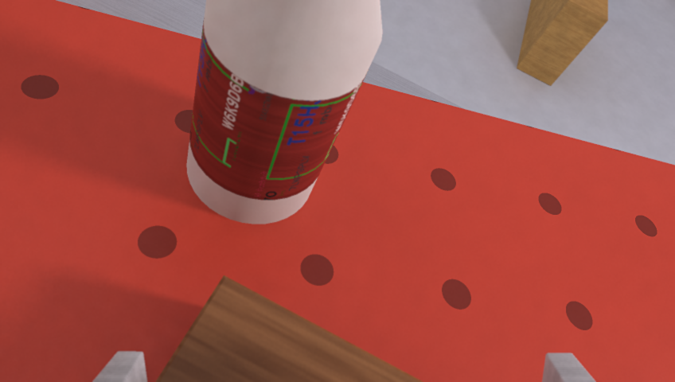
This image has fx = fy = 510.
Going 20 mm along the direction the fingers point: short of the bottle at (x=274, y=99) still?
yep
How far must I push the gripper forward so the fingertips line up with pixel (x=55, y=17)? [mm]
roughly 114 mm
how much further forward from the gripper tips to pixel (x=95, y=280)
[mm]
roughly 38 mm
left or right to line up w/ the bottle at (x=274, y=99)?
left
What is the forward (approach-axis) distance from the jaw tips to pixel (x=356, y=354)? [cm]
roughly 2.0 cm
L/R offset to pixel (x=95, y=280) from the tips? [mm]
left: 71 mm
